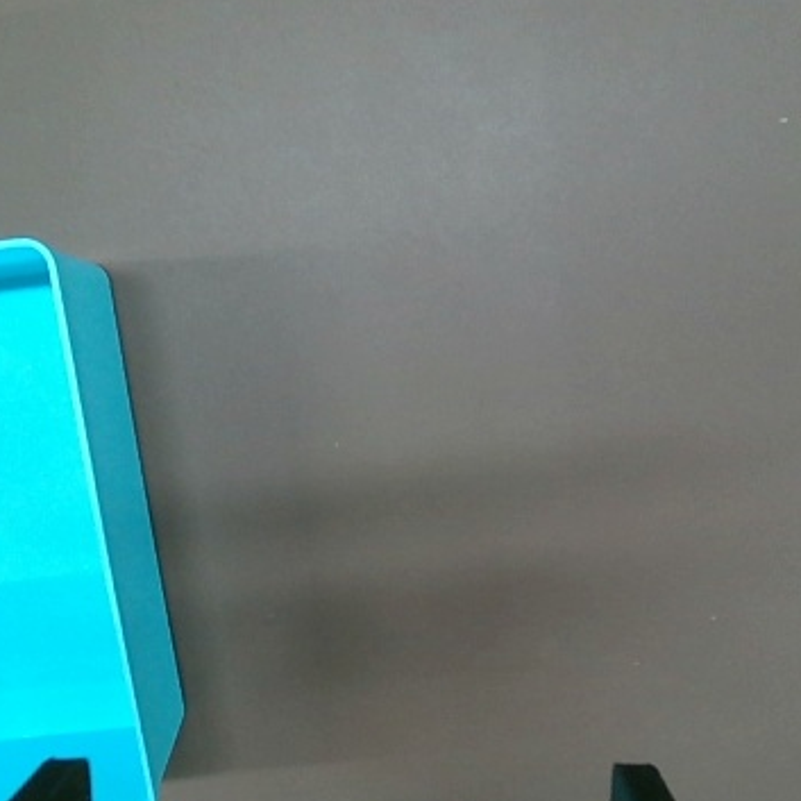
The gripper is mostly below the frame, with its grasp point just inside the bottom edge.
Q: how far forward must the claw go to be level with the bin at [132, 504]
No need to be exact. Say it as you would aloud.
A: three hundred forty-two millimetres
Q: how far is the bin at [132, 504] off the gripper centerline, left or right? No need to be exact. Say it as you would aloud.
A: left by one hundred fifty millimetres
